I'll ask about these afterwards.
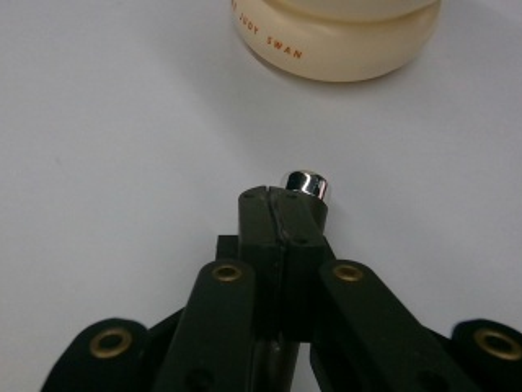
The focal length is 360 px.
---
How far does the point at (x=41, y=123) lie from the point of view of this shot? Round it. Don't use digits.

fifteen centimetres

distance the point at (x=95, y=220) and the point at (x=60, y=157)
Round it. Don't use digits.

four centimetres

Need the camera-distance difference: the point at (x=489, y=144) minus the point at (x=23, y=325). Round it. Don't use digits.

five centimetres

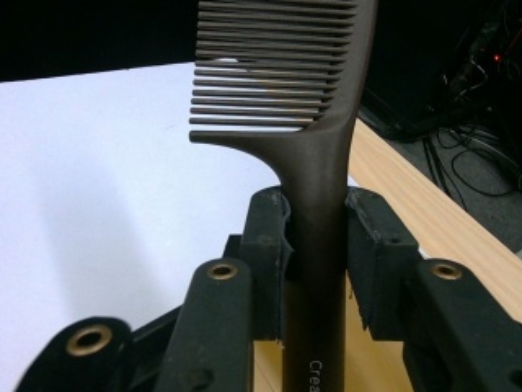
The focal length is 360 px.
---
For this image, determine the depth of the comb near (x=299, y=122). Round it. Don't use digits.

nine centimetres

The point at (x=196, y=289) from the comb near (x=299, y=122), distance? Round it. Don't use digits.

five centimetres

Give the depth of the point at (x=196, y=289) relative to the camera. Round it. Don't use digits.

six centimetres

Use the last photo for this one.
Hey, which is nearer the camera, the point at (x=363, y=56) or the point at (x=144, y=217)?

the point at (x=363, y=56)

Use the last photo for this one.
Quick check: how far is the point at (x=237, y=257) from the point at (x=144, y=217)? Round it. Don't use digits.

eighteen centimetres

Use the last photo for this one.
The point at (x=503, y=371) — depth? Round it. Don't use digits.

four centimetres

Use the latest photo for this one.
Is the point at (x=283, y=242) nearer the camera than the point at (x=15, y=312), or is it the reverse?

the point at (x=283, y=242)

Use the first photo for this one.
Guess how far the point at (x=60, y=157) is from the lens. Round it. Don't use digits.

fifteen centimetres

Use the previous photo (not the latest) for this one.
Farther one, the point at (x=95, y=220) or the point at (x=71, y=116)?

the point at (x=71, y=116)

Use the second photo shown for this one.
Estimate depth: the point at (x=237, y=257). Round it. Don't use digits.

eight centimetres

